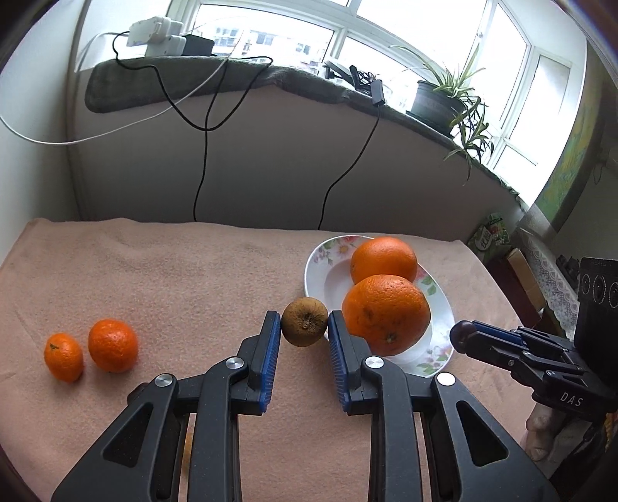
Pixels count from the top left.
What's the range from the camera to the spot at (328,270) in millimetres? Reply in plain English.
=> It's about 240 mm away.
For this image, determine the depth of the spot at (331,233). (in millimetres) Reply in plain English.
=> It's about 329 mm away.
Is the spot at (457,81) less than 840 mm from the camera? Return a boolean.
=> true
